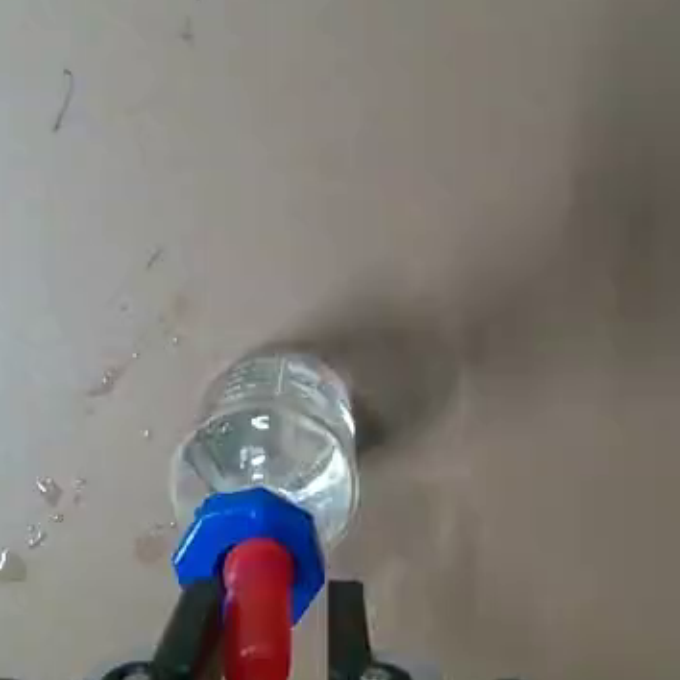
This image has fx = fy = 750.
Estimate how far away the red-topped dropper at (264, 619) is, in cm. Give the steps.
Actual size: about 1.3 cm
Edges: (225, 619), (291, 619)
Apparent size = 291 - 225 = 66 px
Distance = focal length * actual size / apparent size = 750 * 1.3 / 66 = 14.8 cm
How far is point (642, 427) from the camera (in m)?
0.278
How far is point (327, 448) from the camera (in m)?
0.213
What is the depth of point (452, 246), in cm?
25.9
